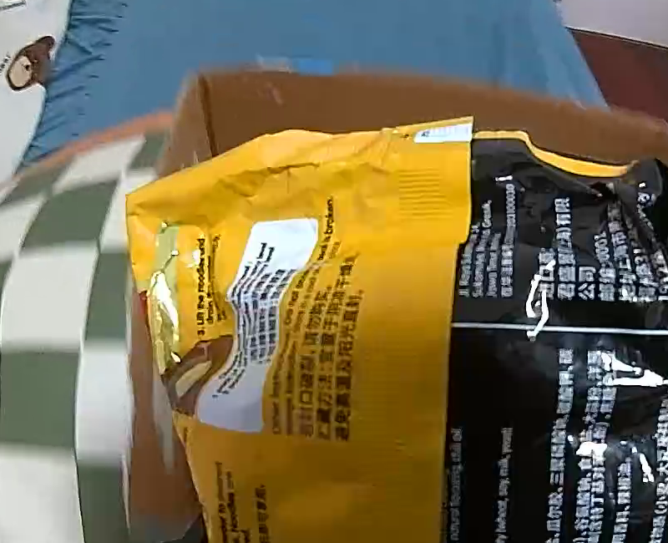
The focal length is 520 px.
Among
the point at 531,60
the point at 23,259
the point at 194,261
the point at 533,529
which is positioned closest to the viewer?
the point at 533,529

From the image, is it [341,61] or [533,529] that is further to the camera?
[341,61]

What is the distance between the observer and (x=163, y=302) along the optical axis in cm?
11.0

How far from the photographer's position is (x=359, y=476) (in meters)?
0.076

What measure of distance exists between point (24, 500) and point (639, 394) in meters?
0.341

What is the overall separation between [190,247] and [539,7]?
4.046ft

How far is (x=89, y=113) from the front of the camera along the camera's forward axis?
0.928 metres

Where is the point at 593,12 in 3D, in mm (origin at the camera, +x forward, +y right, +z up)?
(1608, 922, 1039)

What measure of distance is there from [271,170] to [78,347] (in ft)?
0.850

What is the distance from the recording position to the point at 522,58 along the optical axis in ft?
3.058

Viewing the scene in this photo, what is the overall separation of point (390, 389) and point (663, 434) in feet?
0.144

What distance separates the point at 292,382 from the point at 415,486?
2.6 centimetres

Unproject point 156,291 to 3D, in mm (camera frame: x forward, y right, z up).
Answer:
(112, -40, -3)

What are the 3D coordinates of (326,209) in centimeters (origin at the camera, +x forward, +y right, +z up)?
(10.1, -0.2, 1.2)

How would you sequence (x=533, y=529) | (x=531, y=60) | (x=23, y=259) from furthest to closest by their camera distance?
(x=531, y=60) > (x=23, y=259) > (x=533, y=529)

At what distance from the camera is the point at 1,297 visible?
341mm

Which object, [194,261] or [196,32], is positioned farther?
[196,32]

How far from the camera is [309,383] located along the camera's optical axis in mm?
80

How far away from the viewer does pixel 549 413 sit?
0.225ft

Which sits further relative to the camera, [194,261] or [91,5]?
[91,5]

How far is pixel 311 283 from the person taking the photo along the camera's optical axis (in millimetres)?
89

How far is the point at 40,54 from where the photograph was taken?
3.350 feet

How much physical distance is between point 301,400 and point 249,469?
16 mm
